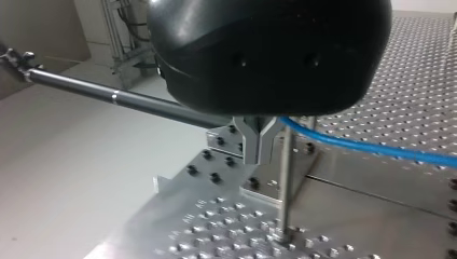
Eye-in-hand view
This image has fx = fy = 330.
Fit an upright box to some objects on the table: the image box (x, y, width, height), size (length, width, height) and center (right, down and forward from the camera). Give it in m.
- thin metal rod: [277, 127, 18, 115], [0.016, 0.009, 0.094], [0.044, 0.049, 0.251] m

